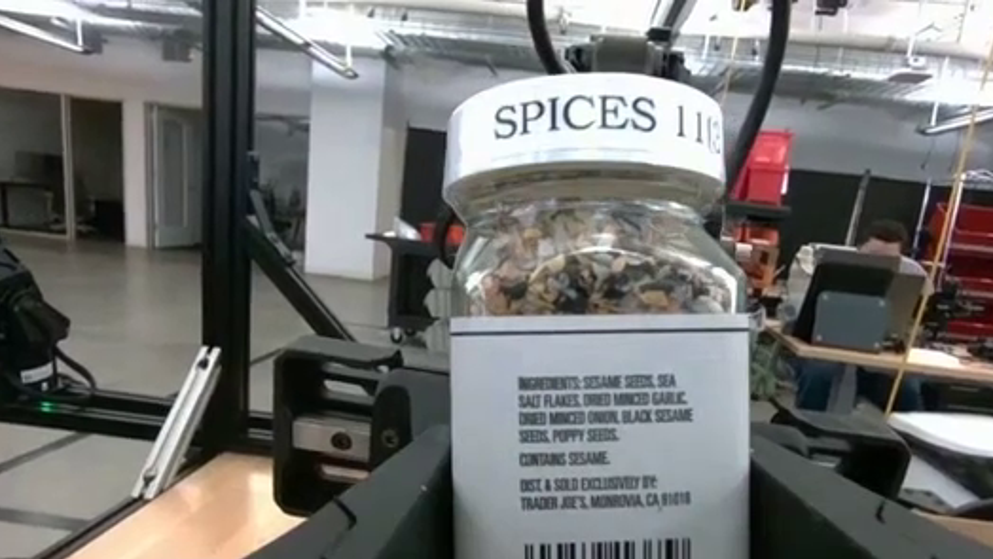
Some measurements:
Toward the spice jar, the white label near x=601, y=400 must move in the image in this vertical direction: up.
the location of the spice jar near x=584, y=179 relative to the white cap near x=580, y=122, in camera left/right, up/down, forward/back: 0.1 cm right, 0.7 cm down and 0.2 cm forward
